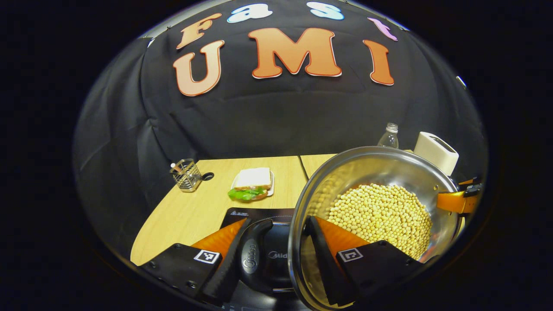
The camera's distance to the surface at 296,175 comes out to 46.9 centimeters.
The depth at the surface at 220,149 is 68.2 centimeters.
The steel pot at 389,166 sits 17.7 centimeters from the camera.
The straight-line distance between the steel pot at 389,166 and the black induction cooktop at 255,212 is 29.2 centimeters.
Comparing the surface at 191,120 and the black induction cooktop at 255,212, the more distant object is the surface at 191,120.
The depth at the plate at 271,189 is 40.2 centimeters.
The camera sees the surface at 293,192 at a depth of 39.3 centimeters.
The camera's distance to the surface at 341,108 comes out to 50.1 centimeters.
